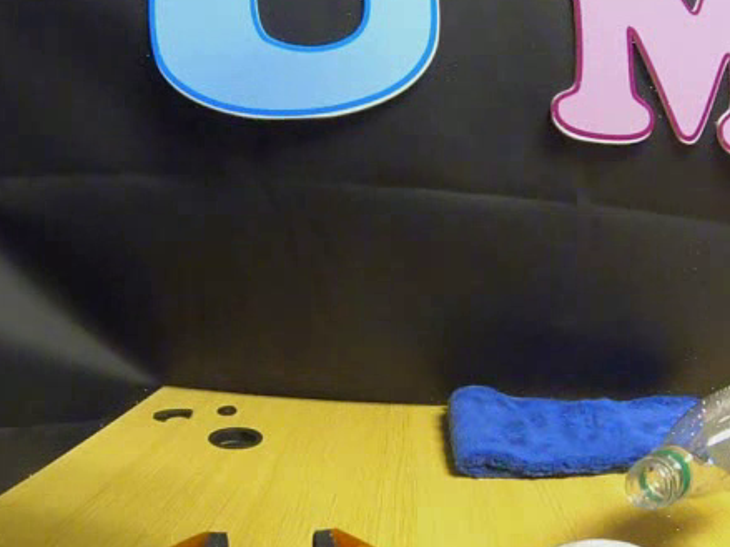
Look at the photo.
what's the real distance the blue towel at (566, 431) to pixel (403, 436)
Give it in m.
0.168 meters

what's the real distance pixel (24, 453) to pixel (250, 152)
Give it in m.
0.512 meters

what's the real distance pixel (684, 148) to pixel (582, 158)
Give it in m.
0.121 meters

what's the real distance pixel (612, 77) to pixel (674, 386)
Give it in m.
0.392 meters

